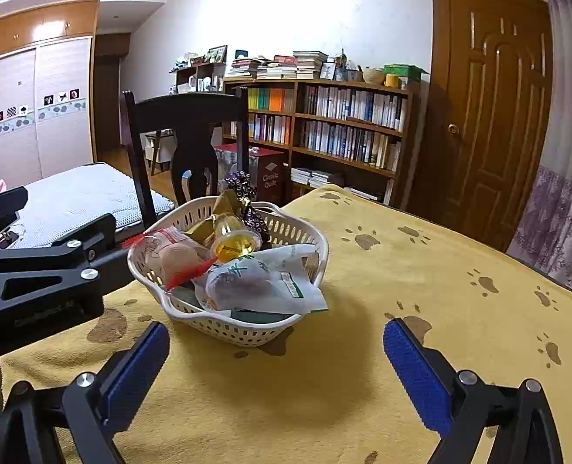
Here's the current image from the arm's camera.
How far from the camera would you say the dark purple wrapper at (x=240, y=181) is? 0.291 meters
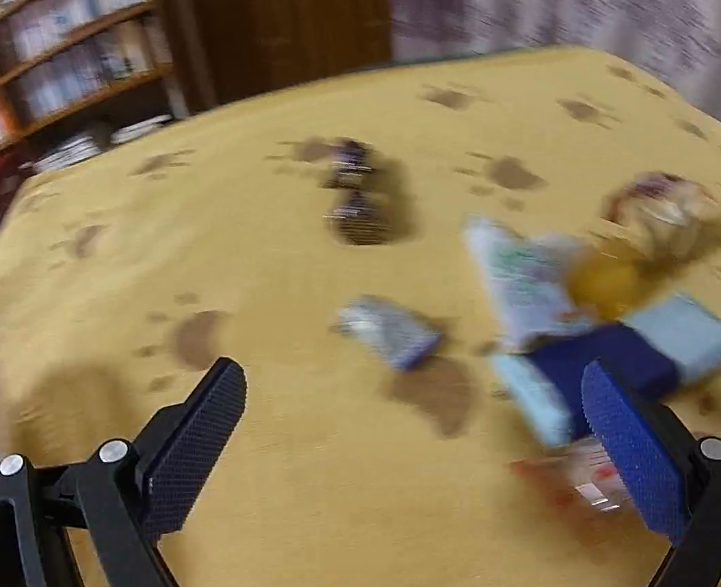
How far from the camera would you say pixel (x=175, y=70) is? 1.264 meters
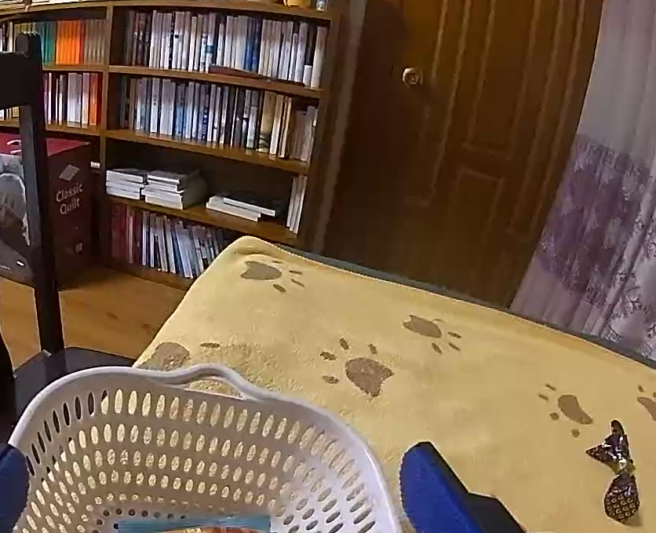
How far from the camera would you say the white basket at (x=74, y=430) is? 0.190 meters
